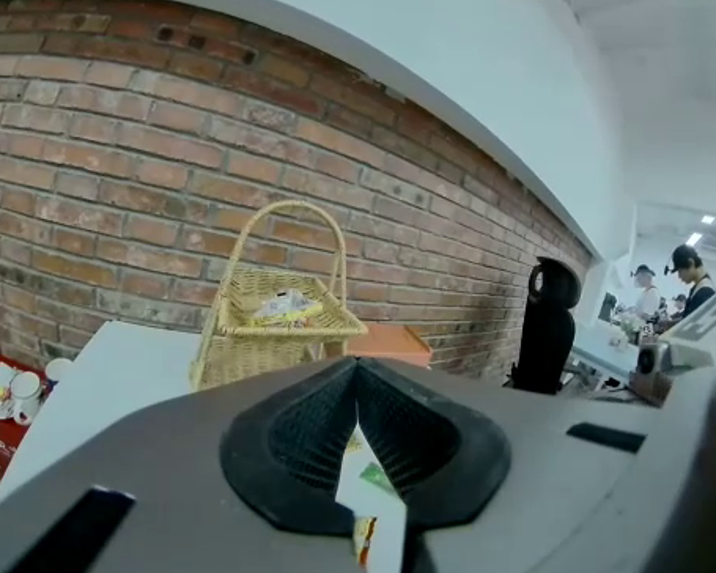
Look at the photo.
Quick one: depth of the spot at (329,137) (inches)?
approx. 18.3 in
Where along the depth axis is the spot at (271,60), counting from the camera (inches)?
approx. 13.5 in
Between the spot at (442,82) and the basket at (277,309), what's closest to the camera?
the basket at (277,309)
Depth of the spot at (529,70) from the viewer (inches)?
approx. 19.7 in
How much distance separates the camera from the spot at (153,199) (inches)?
approx. 14.0 in
